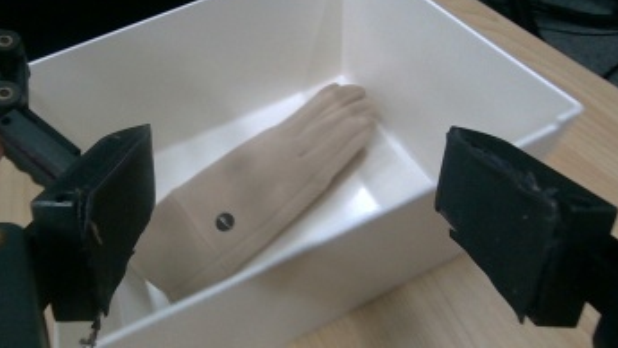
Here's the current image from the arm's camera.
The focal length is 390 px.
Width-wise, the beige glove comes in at 80 mm.
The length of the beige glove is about 234 mm.
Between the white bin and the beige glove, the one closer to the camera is the white bin.
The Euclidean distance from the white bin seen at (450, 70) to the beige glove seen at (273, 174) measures 151 mm.
